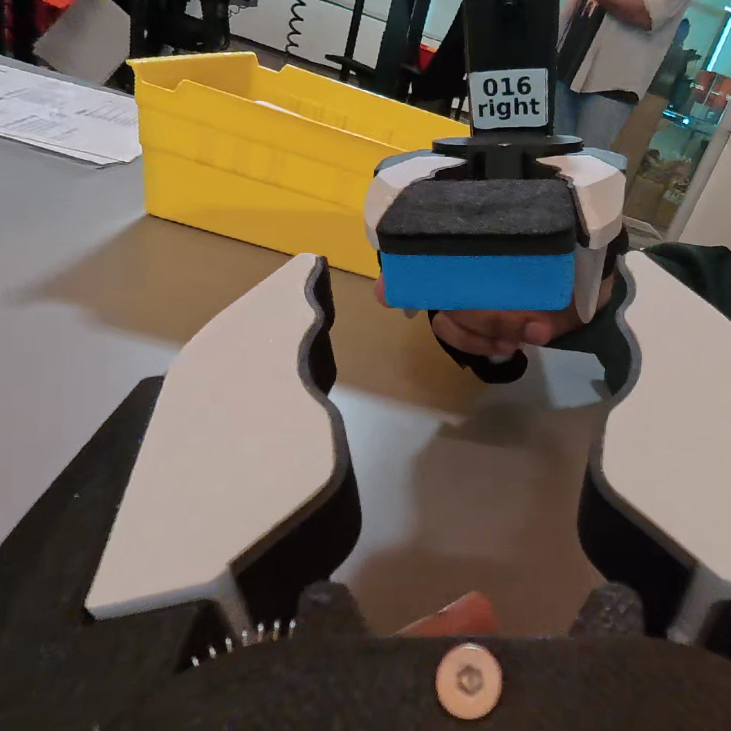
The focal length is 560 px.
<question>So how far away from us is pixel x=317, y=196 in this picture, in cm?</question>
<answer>38.6 centimeters.</answer>
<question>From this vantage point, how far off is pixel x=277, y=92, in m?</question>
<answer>0.537 meters.</answer>
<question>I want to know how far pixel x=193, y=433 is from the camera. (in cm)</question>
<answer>8.8 centimeters.</answer>
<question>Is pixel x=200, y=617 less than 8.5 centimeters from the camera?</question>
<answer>Yes.</answer>
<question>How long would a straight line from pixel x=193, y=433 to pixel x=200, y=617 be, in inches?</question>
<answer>1.1 inches.</answer>
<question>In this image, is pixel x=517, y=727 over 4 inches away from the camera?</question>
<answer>No.</answer>
